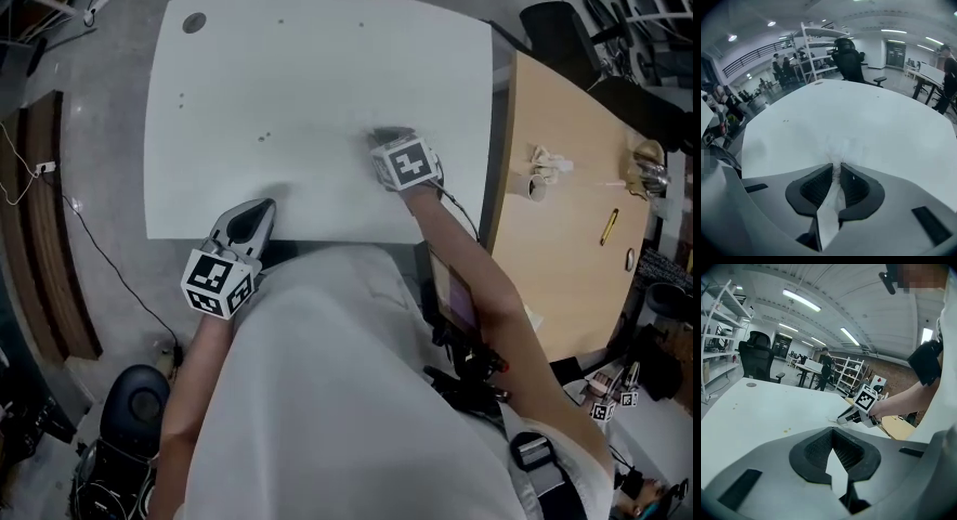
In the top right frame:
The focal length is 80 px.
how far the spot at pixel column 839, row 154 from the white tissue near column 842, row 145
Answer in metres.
0.020 m
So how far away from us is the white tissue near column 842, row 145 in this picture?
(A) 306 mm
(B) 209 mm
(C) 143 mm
(C)
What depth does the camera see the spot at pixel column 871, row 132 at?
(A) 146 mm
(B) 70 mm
(A)
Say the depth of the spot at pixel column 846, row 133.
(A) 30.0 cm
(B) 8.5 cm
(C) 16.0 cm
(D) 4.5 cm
(C)
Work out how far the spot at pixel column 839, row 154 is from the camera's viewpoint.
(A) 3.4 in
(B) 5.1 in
(B)
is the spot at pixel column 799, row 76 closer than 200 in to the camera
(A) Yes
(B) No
(A)
